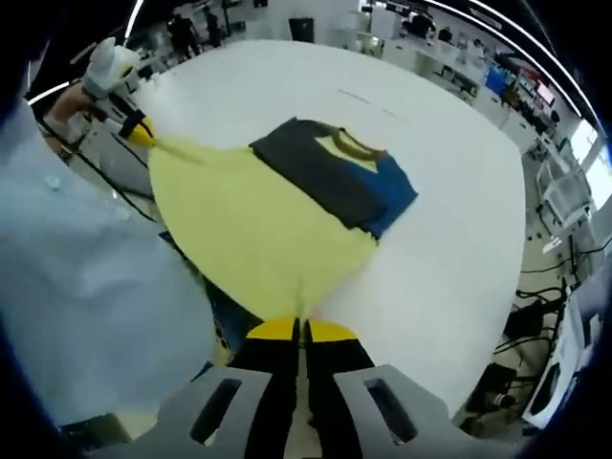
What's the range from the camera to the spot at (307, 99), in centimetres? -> 52.1 cm
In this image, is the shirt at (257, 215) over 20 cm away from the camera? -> yes
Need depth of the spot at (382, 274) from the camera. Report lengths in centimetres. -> 28.9 cm
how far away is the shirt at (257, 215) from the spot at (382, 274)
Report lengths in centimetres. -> 20.6 cm
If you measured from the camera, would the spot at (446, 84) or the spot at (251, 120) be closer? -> the spot at (251, 120)
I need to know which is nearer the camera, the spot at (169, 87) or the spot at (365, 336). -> the spot at (365, 336)
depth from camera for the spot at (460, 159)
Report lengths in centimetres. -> 40.7 cm
